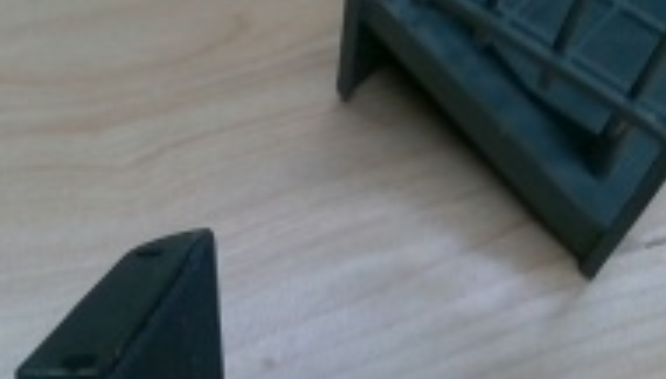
Estimate the distance from the camera to the point at x=495, y=370.
Answer: 19 cm
the point at x=243, y=107 or the point at x=618, y=198 nearer to camera
Answer: The point at x=618, y=198
what is distance between the point at x=457, y=243 and the point at x=495, y=370
Answer: 4 cm
Say the depth of the point at x=457, y=243.
Answer: 21 cm
Report the depth value at the point at x=443, y=359.
Answer: 19 cm
Please report the distance between the lens and the point at x=446, y=215.
Answer: 22 cm
What depth would a depth sensor at the camera report for the point at x=247, y=198?
Answer: 21 cm
